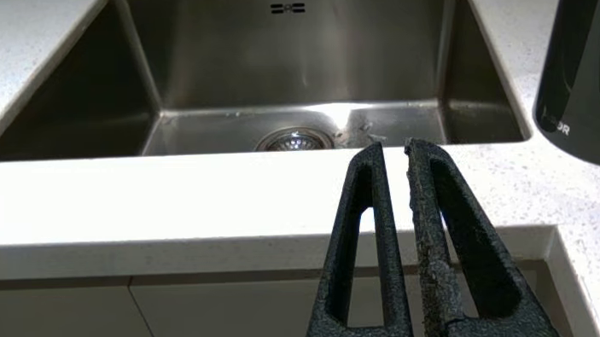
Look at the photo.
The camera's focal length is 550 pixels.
How far does the camera sit from point [11, 247] in centimeters? Reply in plain English. -> I'd estimate 43.3 centimetres.
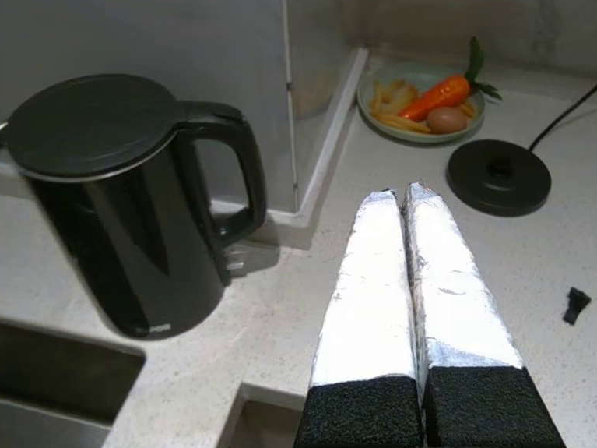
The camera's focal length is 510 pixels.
How far does the camera sit from point [192, 83] in centimeters? Reply in plain English. -> I'd estimate 48.9 centimetres.
